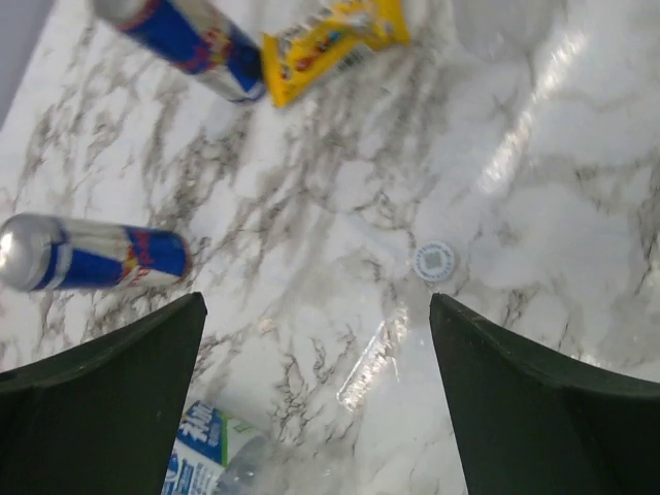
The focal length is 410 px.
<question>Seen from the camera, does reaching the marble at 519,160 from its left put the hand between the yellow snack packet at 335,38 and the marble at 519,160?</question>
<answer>yes</answer>
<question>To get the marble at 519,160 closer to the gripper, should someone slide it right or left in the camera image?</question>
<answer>left</answer>
